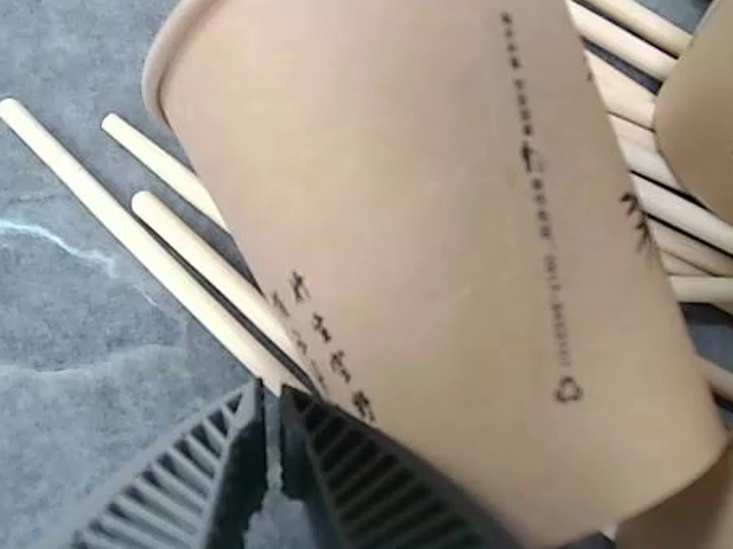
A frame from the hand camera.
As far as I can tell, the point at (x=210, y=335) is 15.6 centimetres from the camera.
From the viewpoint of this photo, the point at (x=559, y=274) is 9.8 centimetres away.
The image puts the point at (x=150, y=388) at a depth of 15.3 centimetres.
